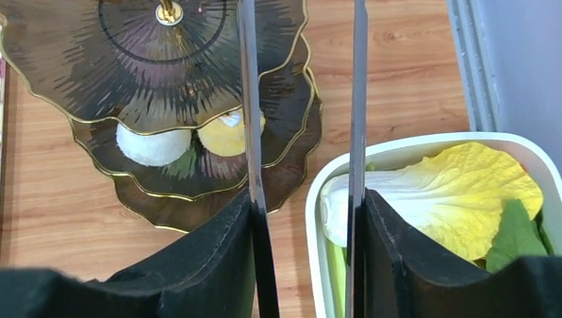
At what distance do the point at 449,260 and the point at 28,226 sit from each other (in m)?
0.479

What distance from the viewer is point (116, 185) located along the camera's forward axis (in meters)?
0.425

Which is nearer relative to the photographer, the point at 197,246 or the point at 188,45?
the point at 197,246

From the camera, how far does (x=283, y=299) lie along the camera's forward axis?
446 mm

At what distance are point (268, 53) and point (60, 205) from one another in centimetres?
34.0

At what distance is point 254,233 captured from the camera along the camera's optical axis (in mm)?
131

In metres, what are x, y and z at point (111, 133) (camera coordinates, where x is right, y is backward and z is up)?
(-0.135, -0.334, 0.021)

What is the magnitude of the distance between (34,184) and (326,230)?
32.2 centimetres

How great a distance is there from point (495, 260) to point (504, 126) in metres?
0.219

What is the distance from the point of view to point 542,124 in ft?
1.518

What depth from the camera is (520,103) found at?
500 mm

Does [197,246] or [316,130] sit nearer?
[197,246]

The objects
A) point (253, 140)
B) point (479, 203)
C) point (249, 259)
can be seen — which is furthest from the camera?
point (479, 203)

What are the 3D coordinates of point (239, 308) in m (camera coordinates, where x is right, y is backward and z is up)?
(-0.011, -0.111, -0.040)

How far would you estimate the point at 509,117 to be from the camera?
20.63 inches

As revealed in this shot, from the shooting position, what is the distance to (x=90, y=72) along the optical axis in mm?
227

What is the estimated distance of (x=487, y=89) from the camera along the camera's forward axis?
0.540 m

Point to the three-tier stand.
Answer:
[55, 48]
